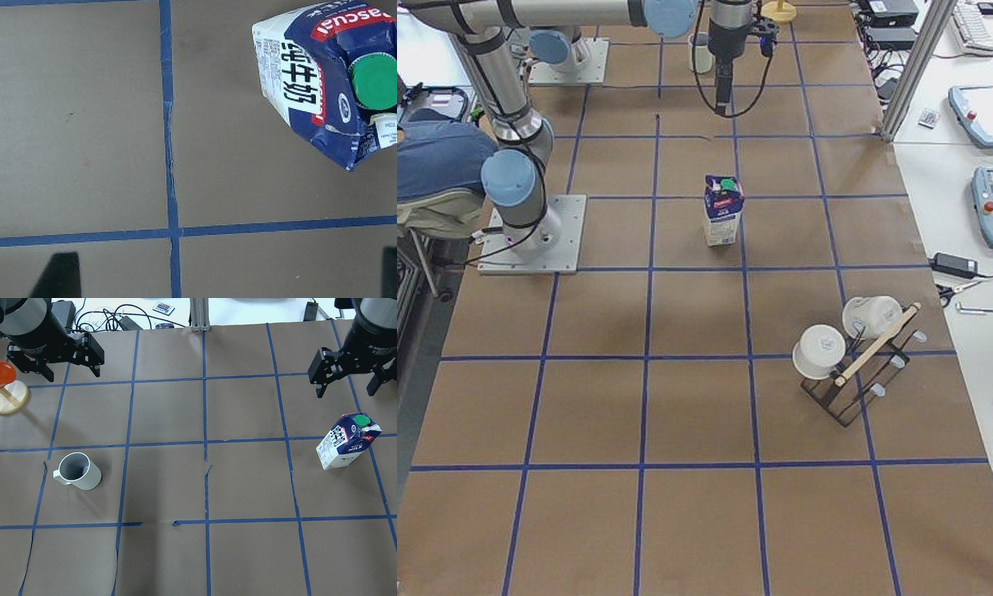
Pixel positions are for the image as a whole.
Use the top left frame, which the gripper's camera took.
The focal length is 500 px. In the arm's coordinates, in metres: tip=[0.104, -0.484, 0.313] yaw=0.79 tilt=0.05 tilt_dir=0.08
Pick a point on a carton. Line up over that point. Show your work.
Carton: at (338, 81)
Going straight down, the gripper lands at: (191, 95)
Offset right in the image ≈ 0.081 m
Offset up in the image ≈ 0.036 m
Image right, in the arm's axes = (cos(yaw), sin(yaw)) = (cos(0.79), sin(0.79)) = (0.704, 0.710)
Image up, in the arm's axes = (-sin(yaw), cos(yaw)) = (-0.710, 0.704)
Move = offset right · image right + offset up · image up = 0.081 · (0.704, 0.710) + 0.036 · (-0.710, 0.704) = (0.031, 0.083) m
Target = tip + move = (0.104, -0.484) + (0.031, 0.083) = (0.135, -0.401) m
Distance to move = √(0.031² + 0.083²) = 0.089 m
Lined up already (within 0.02 m)? 0.089 ≥ 0.02, so no
